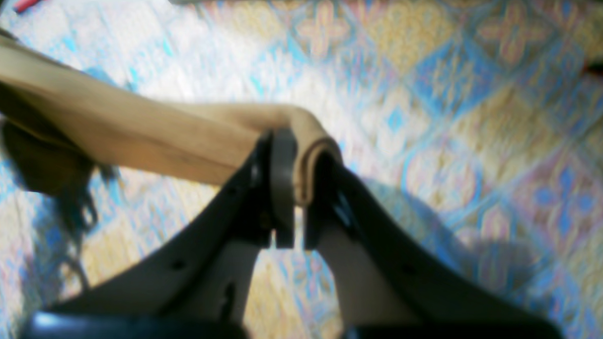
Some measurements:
Q: Pick the nearer of the spot at column 173, row 186 and the spot at column 548, row 149.
A: The spot at column 548, row 149
Q: What distance separates the spot at column 564, row 287 from the table at column 449, row 111?
A: 22.6 centimeters
Q: In the actual world, the spot at column 483, row 109 is how far from the spot at column 173, row 186?
A: 43.6 centimeters
Q: Kindly provide the distance between the spot at column 548, row 149 and the spot at column 453, row 148.
A: 10.2 centimeters
Q: How far is the spot at column 439, row 42 to the spot at column 149, row 220?
A: 48.6 centimeters
